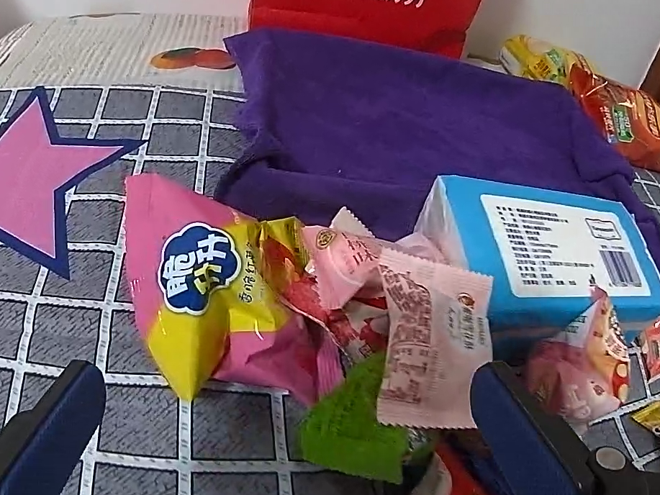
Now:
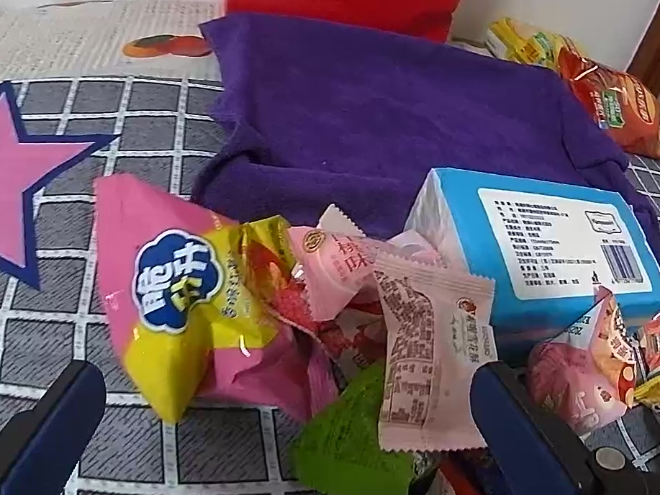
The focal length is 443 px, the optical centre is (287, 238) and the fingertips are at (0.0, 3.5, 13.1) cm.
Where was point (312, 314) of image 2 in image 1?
[322, 303]
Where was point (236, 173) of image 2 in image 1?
[256, 176]
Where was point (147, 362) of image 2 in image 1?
[169, 343]
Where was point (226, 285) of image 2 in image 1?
[243, 272]
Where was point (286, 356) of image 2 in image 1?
[297, 343]
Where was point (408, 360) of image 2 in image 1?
[407, 344]
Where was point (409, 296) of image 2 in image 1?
[410, 288]
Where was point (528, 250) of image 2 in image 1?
[527, 252]
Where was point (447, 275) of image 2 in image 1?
[447, 272]
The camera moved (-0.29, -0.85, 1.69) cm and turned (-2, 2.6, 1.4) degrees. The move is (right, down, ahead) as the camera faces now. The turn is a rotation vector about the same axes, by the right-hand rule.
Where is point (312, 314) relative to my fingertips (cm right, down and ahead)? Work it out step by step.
Match in image 1: (322, 303)
Lens distortion: small
Without the rotation = (322, 303) rotated by (2, -2.6, -1.4) degrees = (303, 287)
Parallax in y = 287 - 314 = -27 px
Pixels from centre = 287 - 238 = 49 px
Depth = (focal length * move down - pixels from centre * move ahead) / parallax = (443 * (-0.85) - 49 * 1.69) / (-27) = (-376.55 - 82.81) / (-27) = -459.36 / (-27) = 17.0 cm
Right of the camera = (x - centre x) * depth / focal length = (312 - 287) * 17.0 / 443 = 1.0 cm
Down from the camera = (y - centre y) * depth / focal length = (314 - 238) * 17.0 / 443 = 2.9 cm
From the fingertips = (right, down, depth) - fingertips = (1.0, 2.9, 17.0) - (0.0, 3.5, 13.1) = (1.0, -0.6, 3.9) cm
Between the fingers? no
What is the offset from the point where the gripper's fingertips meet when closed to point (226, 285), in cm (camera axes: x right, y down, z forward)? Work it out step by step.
Match in image 1: (243, 272)
Lens distortion: small
Without the rotation = (243, 272) rotated by (2, -2.6, -1.4) degrees = (223, 258)
Parallax in y = 258 - 285 = -27 px
Pixels from centre = 258 - 238 = 20 px
Depth = (focal length * move down - pixels from centre * move ahead) / parallax = (443 * (-0.85) - 20 * 1.69) / (-27) = (-376.55 - 33.8) / (-27) = -410.35 / (-27) = 15.2 cm
Right of the camera = (x - centre x) * depth / focal length = (226 - 287) * 15.2 / 443 = -2.1 cm
Down from the camera = (y - centre y) * depth / focal length = (285 - 238) * 15.2 / 443 = 1.6 cm
From the fingertips = (right, down, depth) - fingertips = (-2.1, 1.6, 15.2) - (0.0, 3.5, 13.1) = (-2.1, -1.9, 2.1) cm
Between the fingers? no
